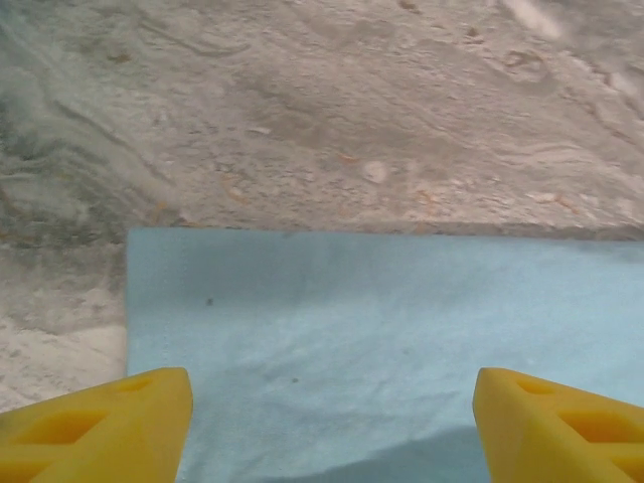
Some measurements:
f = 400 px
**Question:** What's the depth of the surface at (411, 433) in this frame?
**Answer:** 6.6 inches.

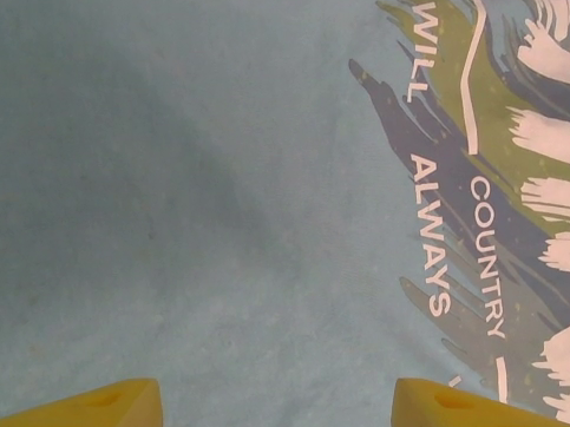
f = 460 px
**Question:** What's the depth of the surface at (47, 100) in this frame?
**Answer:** 5.3 inches.

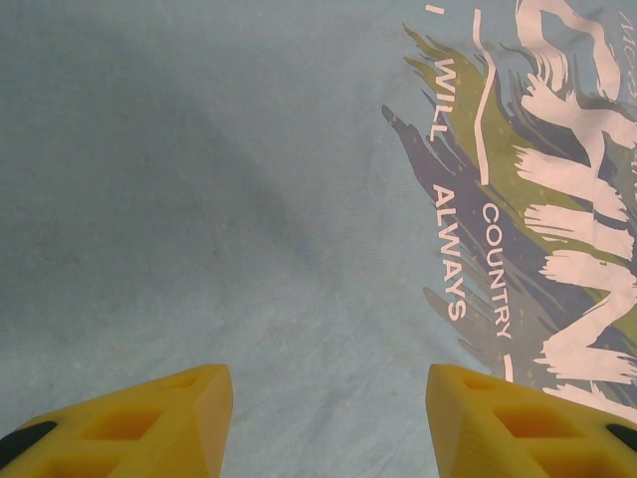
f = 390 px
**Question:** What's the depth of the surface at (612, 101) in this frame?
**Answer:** 10.4 inches.

